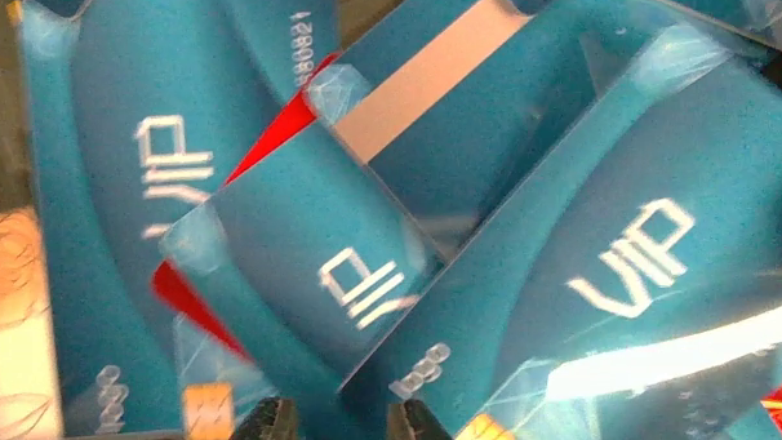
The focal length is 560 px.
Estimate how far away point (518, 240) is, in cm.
9.7
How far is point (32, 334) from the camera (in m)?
0.096
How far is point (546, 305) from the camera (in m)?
0.097
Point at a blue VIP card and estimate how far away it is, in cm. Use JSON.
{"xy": [626, 309], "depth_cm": 9.4}
